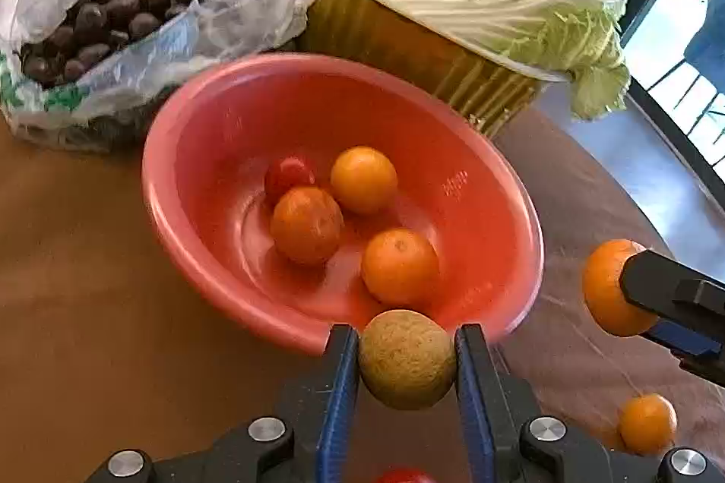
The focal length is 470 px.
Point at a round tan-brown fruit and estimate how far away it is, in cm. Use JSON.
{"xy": [406, 359], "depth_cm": 11.0}
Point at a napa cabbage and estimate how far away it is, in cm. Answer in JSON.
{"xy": [519, 1], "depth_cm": 29.3}
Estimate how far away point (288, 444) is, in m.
0.076
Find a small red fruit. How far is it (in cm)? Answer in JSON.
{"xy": [289, 175], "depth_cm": 24.0}
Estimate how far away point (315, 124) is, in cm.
27.4
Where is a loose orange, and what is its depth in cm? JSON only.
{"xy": [646, 422], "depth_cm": 22.3}
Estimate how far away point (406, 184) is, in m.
0.291
